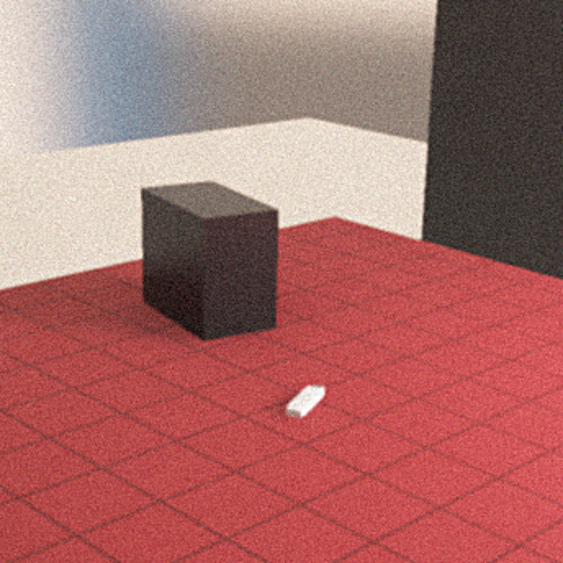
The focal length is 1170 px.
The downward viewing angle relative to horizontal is 18°.
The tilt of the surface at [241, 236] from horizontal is 90°.
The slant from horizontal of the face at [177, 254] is 90°.
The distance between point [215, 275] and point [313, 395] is 14 centimeters.
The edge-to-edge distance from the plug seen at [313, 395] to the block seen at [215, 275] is 11 centimeters.
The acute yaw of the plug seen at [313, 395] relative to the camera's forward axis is 22°.
